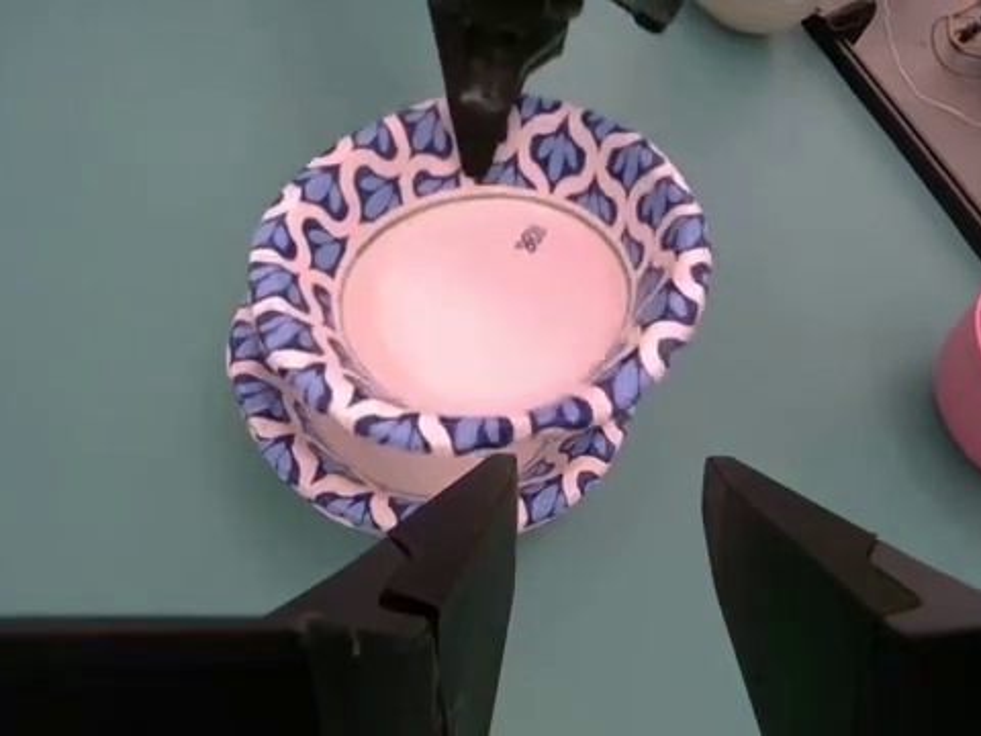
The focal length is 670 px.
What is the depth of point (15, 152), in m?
0.355
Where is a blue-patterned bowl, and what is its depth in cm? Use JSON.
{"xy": [364, 477], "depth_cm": 27.1}
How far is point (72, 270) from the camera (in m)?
0.328
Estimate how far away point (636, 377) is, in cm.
22.7
